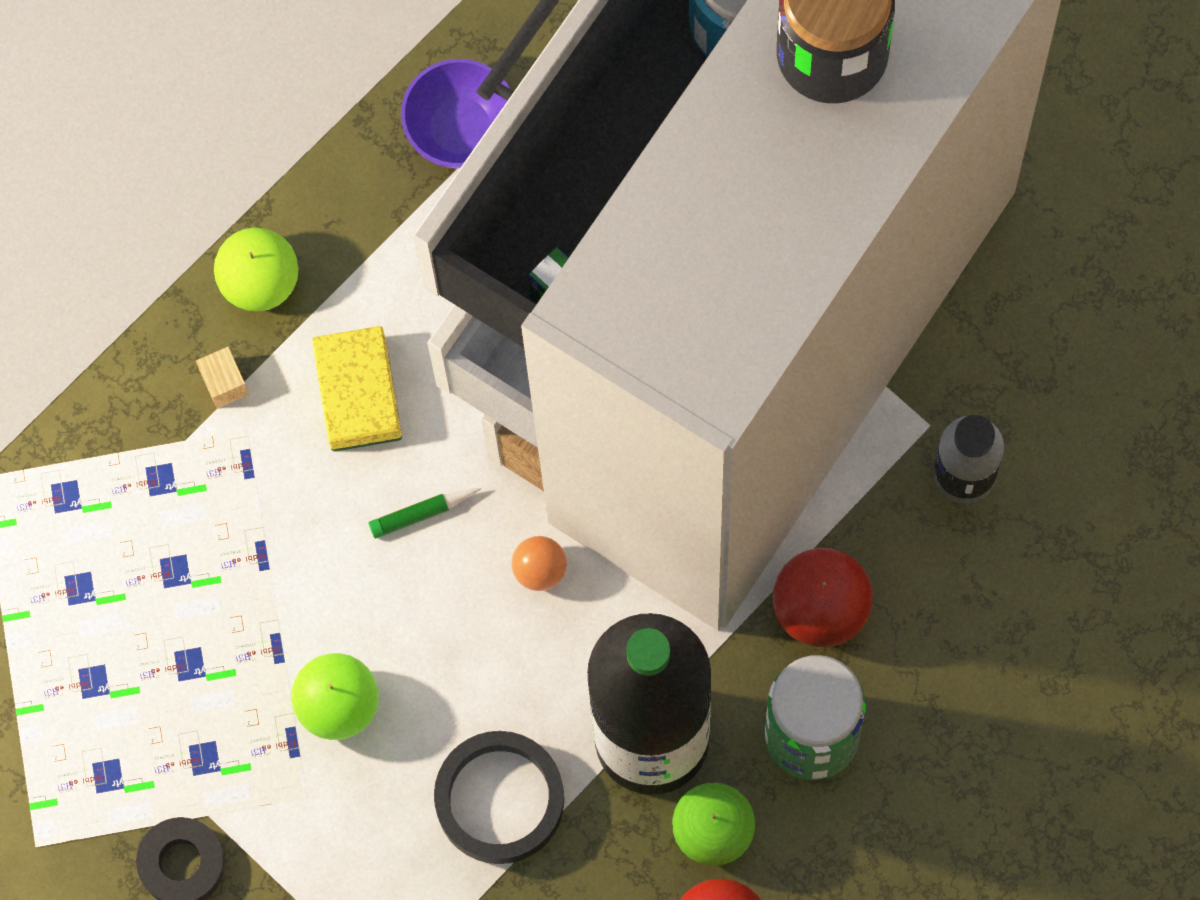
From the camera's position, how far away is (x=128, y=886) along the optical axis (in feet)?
9.916

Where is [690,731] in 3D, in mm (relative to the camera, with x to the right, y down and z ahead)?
(65, 202, 2854)

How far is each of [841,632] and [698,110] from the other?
1.771ft

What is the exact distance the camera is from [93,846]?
3.031 meters

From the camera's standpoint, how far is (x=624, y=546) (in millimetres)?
2998

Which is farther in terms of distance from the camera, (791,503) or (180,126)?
(180,126)

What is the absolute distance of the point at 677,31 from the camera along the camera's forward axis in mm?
2776

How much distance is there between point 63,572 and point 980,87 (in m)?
0.869

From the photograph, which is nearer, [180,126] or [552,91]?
[552,91]

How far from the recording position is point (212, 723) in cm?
305.4

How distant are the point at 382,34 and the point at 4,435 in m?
0.574

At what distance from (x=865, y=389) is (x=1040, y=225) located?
9.51 inches

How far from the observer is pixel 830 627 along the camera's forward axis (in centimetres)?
300.5

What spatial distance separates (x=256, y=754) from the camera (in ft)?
9.994

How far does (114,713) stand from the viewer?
3.057 m

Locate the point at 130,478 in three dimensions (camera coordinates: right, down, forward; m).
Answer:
(-0.367, 0.022, 3.107)
